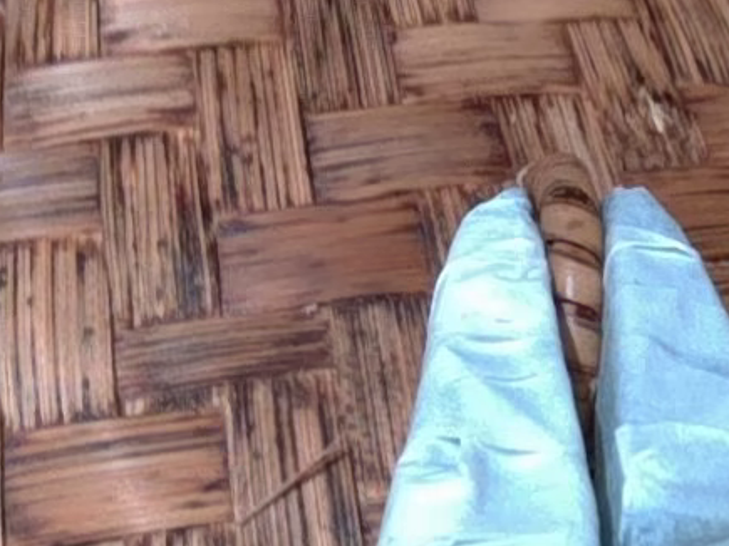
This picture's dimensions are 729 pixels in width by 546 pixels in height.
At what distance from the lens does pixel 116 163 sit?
0.491 ft

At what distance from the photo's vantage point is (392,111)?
6.07 inches

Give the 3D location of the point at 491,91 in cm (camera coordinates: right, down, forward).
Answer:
(1.9, -2.6, 15.6)

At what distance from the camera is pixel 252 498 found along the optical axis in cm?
12.9

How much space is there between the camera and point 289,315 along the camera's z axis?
0.139 m

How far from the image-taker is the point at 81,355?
0.136 metres

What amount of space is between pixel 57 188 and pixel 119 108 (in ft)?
0.050

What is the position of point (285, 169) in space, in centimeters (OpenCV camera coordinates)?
(-1.0, -1.4, 15.0)

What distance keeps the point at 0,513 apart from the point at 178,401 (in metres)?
0.023

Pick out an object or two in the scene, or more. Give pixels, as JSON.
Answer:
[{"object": "little woven handle", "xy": [573, 240]}]

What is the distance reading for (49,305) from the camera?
139 mm

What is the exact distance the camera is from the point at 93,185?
148mm

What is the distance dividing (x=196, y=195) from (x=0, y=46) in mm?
39

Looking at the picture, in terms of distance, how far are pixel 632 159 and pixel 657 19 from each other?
0.029 metres

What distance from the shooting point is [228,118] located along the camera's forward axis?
0.504 ft
